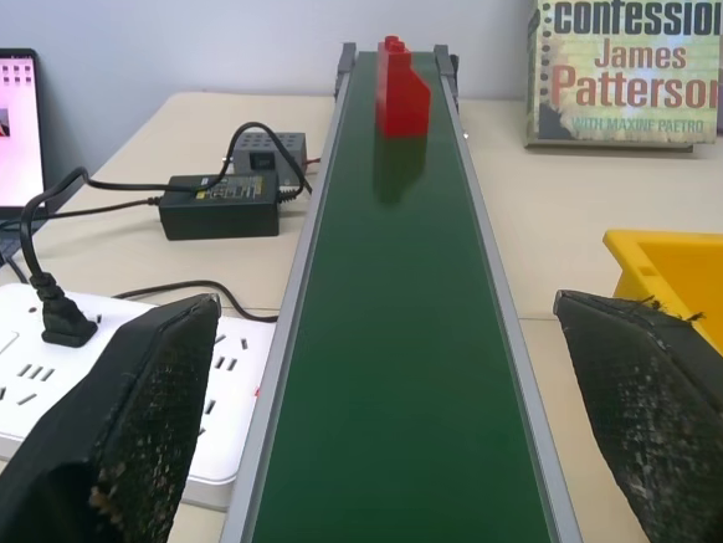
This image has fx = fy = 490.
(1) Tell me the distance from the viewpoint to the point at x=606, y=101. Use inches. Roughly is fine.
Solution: Looks like 19 in.
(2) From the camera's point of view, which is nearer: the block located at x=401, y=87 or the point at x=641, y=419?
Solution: Should be the point at x=641, y=419.
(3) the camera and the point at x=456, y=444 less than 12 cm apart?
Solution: no
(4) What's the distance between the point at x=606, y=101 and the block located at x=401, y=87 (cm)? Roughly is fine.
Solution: Estimated: 26 cm.
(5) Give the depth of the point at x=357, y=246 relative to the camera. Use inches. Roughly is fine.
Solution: It's roughly 10 in from the lens.
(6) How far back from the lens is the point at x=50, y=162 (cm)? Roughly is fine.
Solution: It's 69 cm away.
